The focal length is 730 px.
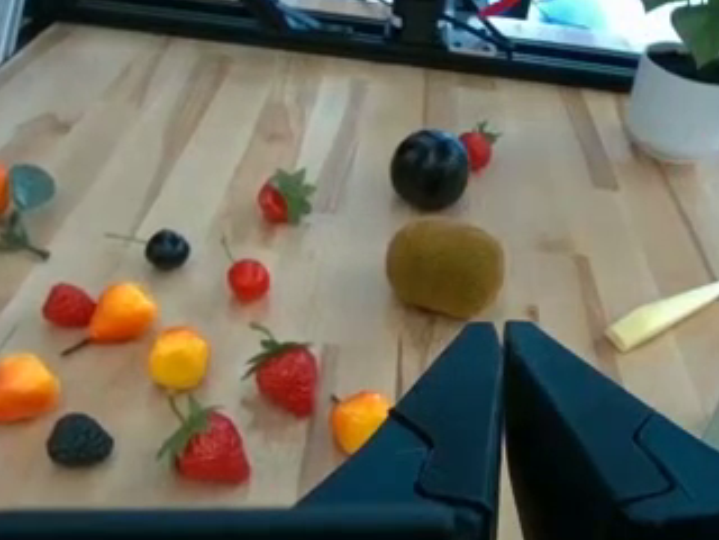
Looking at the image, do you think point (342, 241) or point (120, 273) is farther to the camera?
point (342, 241)

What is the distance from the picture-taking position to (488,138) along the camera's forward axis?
591mm

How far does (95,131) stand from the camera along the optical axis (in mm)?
591

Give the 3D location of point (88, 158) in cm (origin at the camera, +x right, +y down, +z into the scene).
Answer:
(-19.7, -8.3, 56.0)

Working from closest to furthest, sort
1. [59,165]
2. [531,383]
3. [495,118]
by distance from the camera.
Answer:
1. [531,383]
2. [59,165]
3. [495,118]

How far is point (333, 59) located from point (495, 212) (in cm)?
29.4

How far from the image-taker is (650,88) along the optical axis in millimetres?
598

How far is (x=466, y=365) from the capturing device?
0.289ft

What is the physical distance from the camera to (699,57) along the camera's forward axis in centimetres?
51.8

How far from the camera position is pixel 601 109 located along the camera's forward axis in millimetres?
708

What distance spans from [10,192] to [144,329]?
145 millimetres

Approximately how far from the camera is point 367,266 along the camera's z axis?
0.483m

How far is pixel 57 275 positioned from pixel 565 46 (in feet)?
1.911

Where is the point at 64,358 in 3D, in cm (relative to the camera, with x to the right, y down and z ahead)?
(-15.3, 4.6, 40.6)

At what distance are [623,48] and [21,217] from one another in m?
0.637

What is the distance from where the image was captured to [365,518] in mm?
36

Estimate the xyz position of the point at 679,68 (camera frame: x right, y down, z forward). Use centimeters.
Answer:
(28.1, -17.7, 60.8)

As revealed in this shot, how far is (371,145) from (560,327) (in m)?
0.243

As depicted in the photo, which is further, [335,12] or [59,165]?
[335,12]

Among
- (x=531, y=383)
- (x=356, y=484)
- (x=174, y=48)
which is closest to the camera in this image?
(x=356, y=484)

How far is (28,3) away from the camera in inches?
28.69

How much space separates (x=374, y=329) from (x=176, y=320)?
113 mm

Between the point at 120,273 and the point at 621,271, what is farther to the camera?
the point at 621,271
